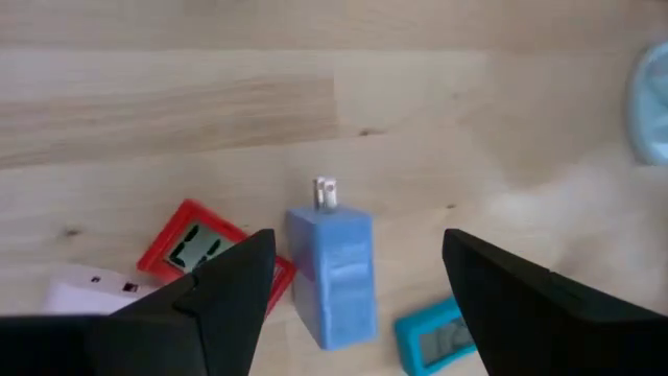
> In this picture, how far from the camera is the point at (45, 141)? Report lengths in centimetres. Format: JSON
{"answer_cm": 13.5}
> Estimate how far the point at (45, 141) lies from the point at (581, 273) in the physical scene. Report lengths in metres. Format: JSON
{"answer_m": 0.346}
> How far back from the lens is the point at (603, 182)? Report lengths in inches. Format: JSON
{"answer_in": 10.3}
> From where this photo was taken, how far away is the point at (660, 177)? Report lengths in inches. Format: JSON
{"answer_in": 11.3}
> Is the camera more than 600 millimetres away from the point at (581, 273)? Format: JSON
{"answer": false}
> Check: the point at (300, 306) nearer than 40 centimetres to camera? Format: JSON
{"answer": true}
